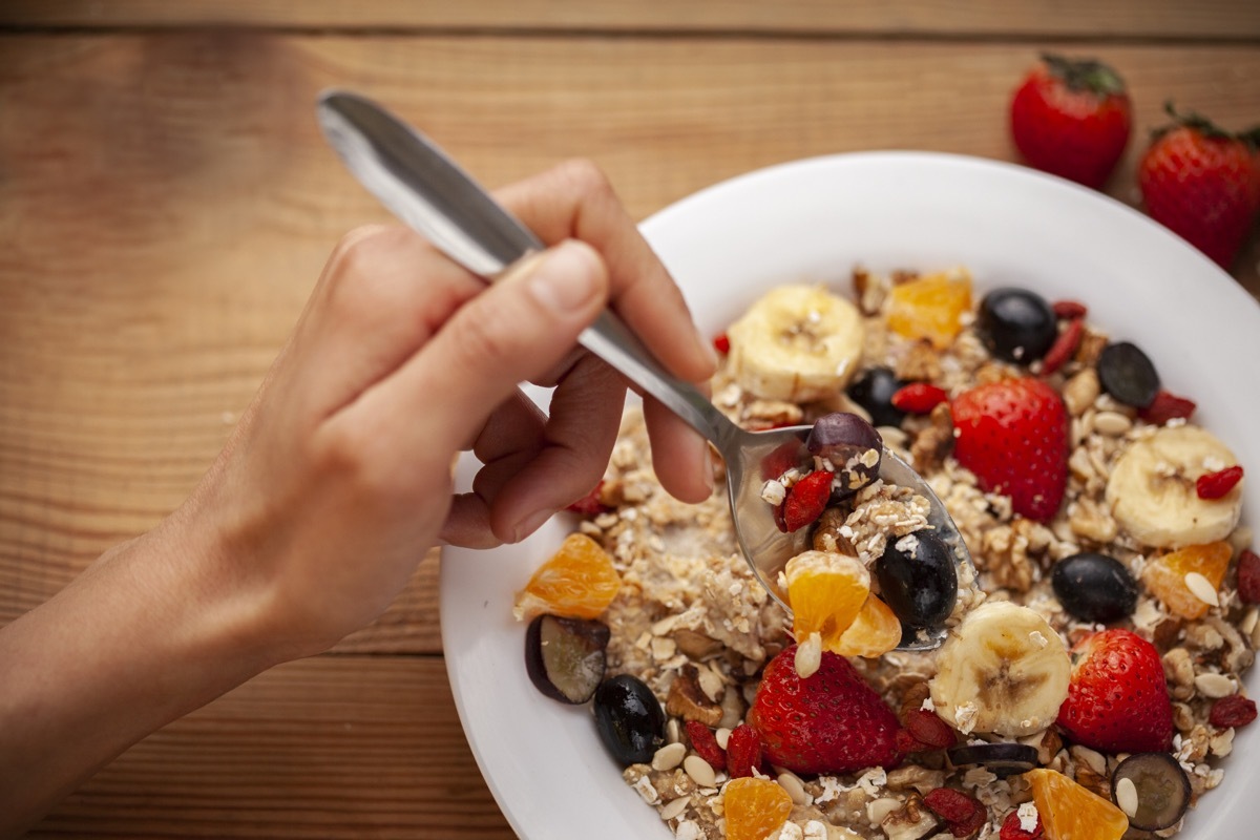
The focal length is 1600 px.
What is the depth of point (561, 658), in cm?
38.7
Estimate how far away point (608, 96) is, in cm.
49.7
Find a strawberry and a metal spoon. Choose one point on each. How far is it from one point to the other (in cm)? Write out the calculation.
Strawberry: at (823, 718), depth ≈ 37.3 cm
Metal spoon: at (610, 338), depth ≈ 33.6 cm
Difference in the image plane ≈ 10.0 cm
Depth difference = 37.3 - 33.6 = 3.7 cm
Total distance = √(difference in the image plane² + depth difference²) = √(10.0² + 3.7²) = 10.7 cm
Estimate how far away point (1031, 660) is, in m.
0.370
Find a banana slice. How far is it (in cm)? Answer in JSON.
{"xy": [1001, 673], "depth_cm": 37.1}
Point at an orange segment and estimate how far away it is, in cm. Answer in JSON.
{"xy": [571, 582], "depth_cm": 39.1}
